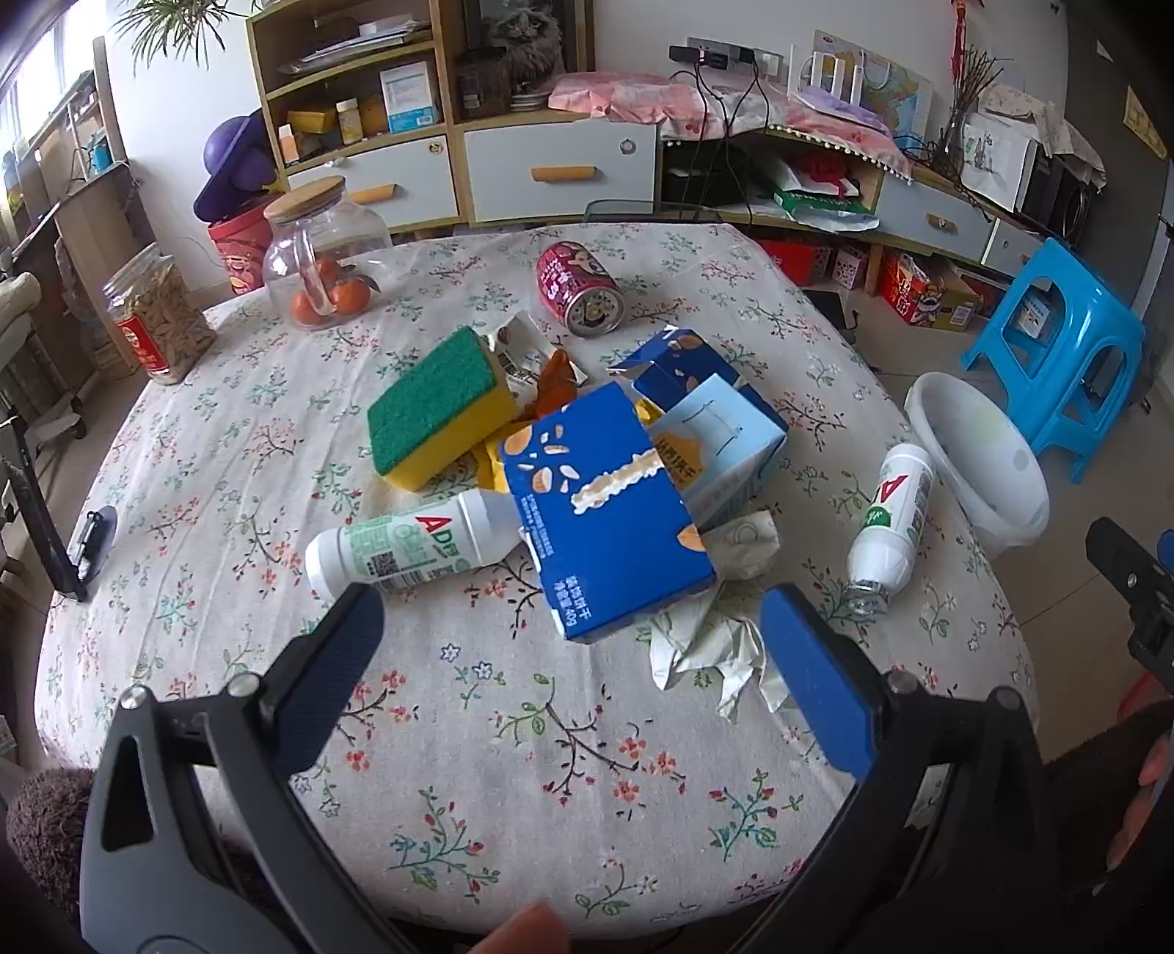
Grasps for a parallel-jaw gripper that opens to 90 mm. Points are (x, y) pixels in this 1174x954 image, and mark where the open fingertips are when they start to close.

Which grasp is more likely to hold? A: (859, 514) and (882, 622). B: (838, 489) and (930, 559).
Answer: B

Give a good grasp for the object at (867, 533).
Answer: [[845, 510], [919, 560]]

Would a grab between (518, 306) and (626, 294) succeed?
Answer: Yes

